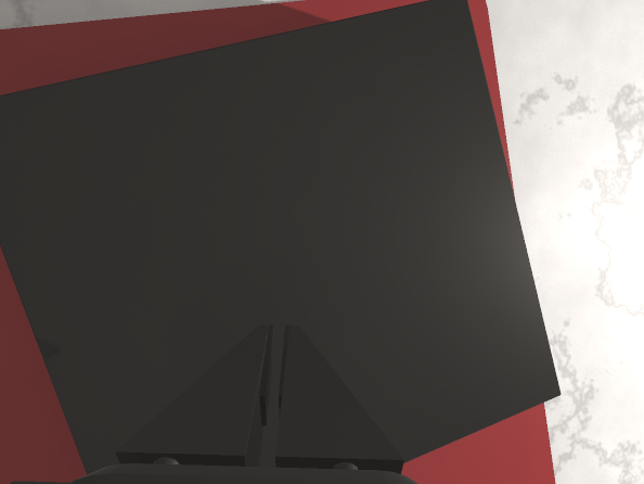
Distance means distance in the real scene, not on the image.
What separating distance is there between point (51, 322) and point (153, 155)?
6.5 centimetres

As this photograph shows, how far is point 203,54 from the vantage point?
0.534 feet

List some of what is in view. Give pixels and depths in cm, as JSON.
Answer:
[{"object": "box", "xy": [272, 225], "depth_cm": 17.2}]

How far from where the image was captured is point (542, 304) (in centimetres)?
27.4

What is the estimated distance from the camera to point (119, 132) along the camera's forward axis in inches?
6.21

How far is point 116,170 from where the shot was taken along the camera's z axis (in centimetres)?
15.8

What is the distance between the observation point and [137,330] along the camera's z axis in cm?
16.2

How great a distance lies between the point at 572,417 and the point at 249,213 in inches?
9.41

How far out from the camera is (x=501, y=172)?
19.2 centimetres

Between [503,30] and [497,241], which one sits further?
[503,30]

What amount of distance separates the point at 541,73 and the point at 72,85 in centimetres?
23.8

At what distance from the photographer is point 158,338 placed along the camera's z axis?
16.4 cm

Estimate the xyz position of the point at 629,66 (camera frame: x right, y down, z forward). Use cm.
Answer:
(18.1, -10.3, 27.9)

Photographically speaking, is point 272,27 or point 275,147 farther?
point 272,27

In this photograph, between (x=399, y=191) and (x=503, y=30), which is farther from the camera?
(x=503, y=30)

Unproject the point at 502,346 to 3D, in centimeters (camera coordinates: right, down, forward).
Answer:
(7.5, 4.4, 19.7)

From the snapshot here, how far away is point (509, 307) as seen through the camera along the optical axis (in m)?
0.196

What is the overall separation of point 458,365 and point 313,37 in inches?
5.47
